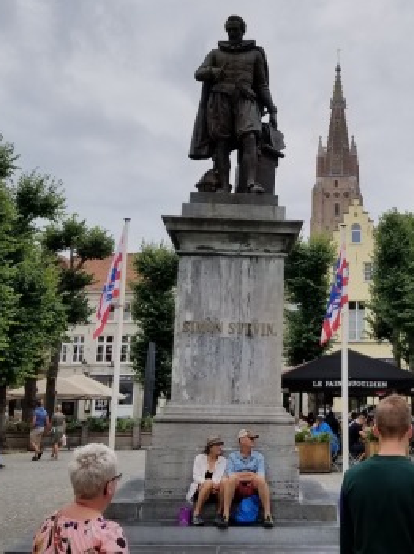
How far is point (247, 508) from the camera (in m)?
7.12
